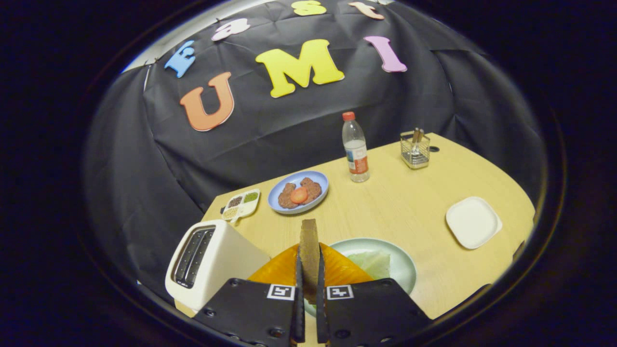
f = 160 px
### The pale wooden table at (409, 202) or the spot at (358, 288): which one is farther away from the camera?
It would be the pale wooden table at (409, 202).

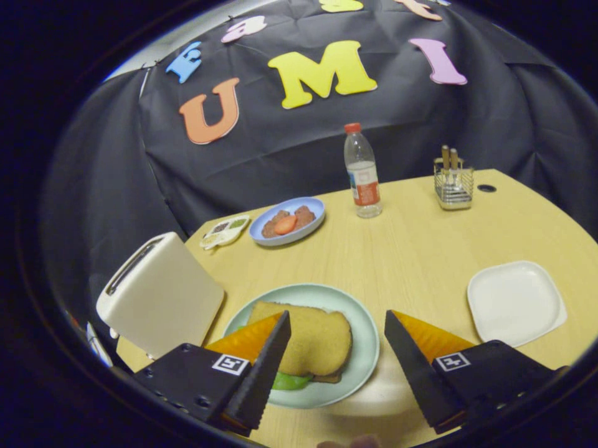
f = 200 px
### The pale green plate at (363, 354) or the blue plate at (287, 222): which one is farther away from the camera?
It would be the blue plate.

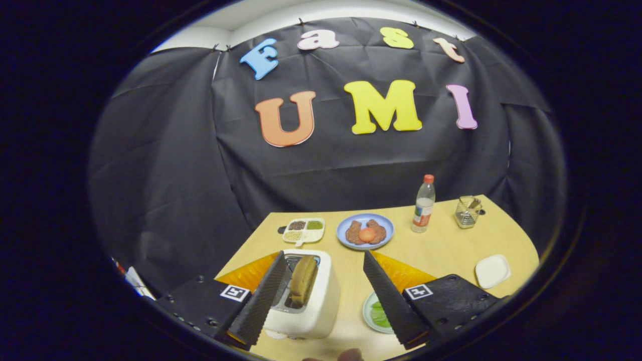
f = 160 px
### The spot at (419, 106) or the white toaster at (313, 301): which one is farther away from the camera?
It would be the spot at (419, 106).

